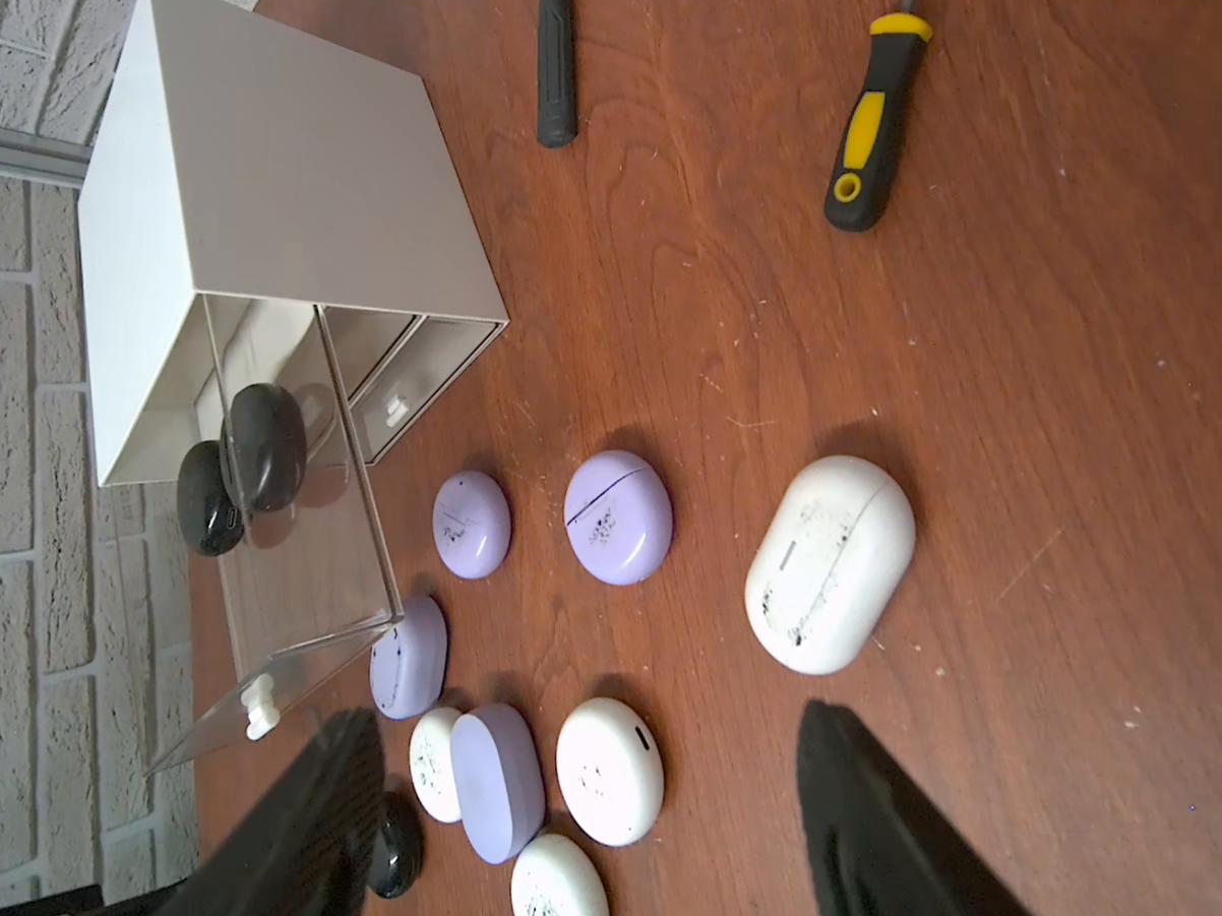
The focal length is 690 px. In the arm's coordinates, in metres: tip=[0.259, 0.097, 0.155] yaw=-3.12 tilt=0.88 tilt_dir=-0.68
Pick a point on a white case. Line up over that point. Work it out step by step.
White case: pixel (827, 567)
Going straight down, the gripper lands at: (935, 568)
Offset right in the picture ~ -0.023 m
Offset up in the picture ~ 0.000 m
Picture right, in the arm's axes = (cos(yaw), sin(yaw)) = (cos(-3.12), sin(-3.12)) = (-1.000, -0.022)
Picture up, in the arm's axes = (-sin(yaw), cos(yaw)) = (0.022, -1.000)
Move = offset right * picture right + offset up * picture up = -0.023 * (-1.000, -0.022) + 0.000 * (0.022, -1.000) = (0.023, 0.001) m
New position = tip + move = (0.259, 0.097) + (0.023, 0.001) = (0.282, 0.098) m
Distance to move = sqrt(0.023**2 + 0.001**2) = 0.023 m
Already lined up (within 0.02 m)? 0.023 >= 0.02, so no
